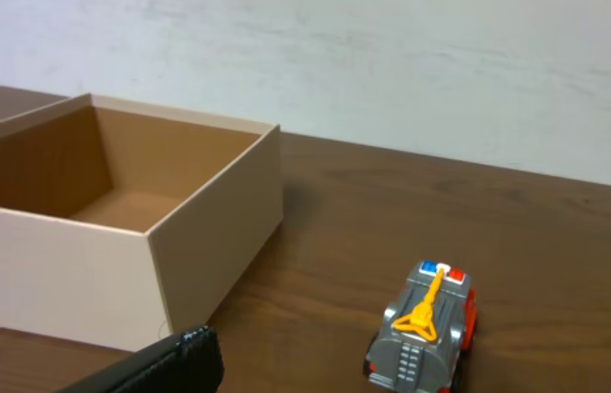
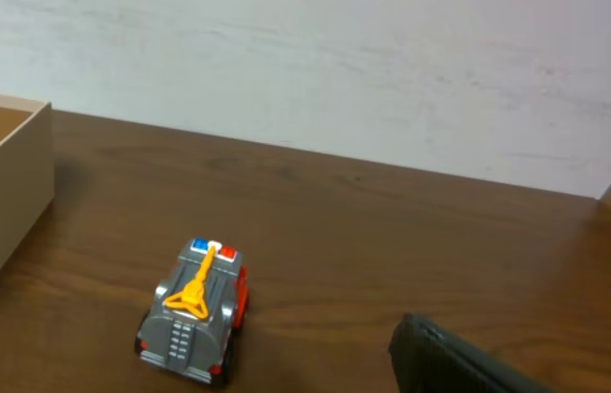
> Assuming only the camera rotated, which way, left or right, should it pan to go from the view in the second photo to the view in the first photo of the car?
left
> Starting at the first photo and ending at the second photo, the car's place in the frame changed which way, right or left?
left
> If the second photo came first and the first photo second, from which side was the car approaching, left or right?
left
